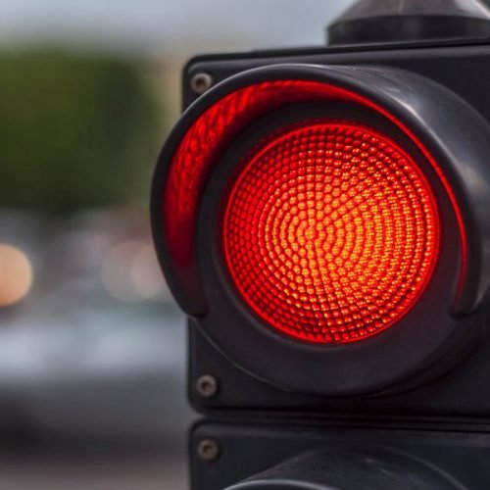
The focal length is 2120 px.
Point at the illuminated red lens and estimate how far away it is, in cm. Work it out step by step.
Pixel: (330, 231)
Endpoints: (328, 343), (334, 122)
Apparent span = √((334 − 328)² + (343 − 122)²) = 221 px
True span ≈ 20.0 cm
Distance from the camera = focal length × true span ÷ apparent span = 2120 × 20.0 ÷ 221 = 191.9 cm
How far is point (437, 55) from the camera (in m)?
1.92
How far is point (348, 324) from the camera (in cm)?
191.6
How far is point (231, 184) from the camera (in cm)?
193.6
